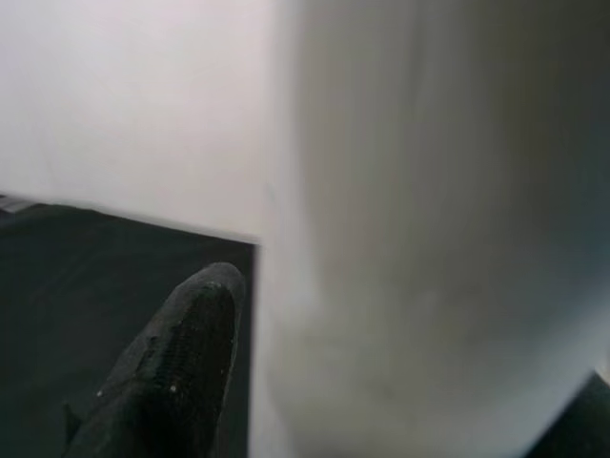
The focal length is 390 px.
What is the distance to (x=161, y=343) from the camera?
0.066 metres

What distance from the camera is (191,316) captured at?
0.073 metres

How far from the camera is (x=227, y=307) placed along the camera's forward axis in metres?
0.082

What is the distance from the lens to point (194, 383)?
0.066 m

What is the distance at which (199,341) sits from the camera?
70 millimetres

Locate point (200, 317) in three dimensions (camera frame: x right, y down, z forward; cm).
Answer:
(-2.0, 1.7, 7.4)

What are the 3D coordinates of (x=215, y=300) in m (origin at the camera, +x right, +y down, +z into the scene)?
(-0.019, 0.015, 0.079)

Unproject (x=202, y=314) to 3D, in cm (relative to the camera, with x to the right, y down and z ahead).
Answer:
(-2.0, 1.7, 7.5)

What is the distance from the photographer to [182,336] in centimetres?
6.9

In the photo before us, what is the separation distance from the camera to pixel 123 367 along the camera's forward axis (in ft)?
0.205

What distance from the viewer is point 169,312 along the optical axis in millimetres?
74

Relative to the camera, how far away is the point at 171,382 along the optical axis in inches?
2.47
